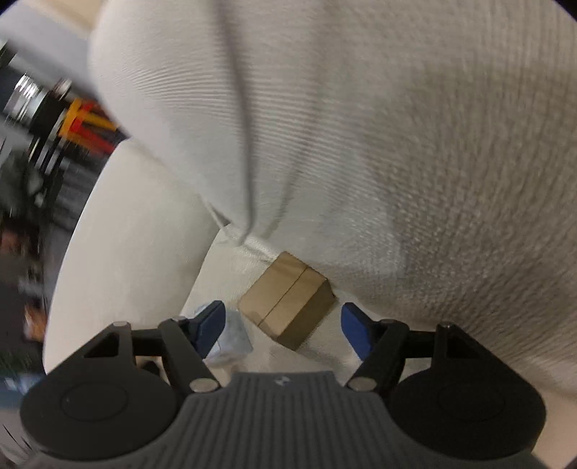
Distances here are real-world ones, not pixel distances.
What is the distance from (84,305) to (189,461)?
1.672ft

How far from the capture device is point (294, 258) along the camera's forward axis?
244 mm

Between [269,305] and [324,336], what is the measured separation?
6.7cm

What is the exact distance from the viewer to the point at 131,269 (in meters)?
0.376

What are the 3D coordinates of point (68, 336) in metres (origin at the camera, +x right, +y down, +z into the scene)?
(-0.454, 0.191, 0.392)

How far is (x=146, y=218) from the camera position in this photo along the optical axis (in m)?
0.381

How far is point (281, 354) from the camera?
274 mm

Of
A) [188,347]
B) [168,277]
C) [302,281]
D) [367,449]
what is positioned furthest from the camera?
[168,277]

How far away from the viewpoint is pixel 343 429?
42 millimetres

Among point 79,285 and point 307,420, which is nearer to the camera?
point 307,420

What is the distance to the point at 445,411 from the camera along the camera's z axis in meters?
0.042

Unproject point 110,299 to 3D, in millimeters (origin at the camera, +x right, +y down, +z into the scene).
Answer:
(-300, 94, 376)

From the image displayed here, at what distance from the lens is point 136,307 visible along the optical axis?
372 millimetres

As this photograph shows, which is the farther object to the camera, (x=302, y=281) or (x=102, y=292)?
(x=102, y=292)

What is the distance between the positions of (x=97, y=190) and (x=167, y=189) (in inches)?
6.11

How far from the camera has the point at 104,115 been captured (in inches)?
61.20

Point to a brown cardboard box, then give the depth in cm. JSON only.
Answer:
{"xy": [288, 301], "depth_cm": 22.9}

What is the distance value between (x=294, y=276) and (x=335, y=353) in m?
0.091
